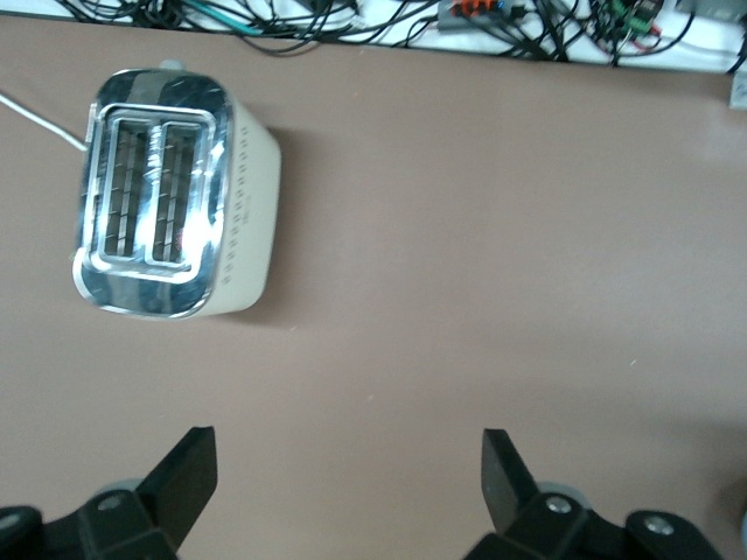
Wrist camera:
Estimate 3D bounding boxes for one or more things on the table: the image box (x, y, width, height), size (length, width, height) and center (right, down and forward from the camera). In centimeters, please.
- white chrome toaster: [74, 69, 206, 251], [24.4, 16.2, 18.1], [-21.0, -8.6, 54.1] cm

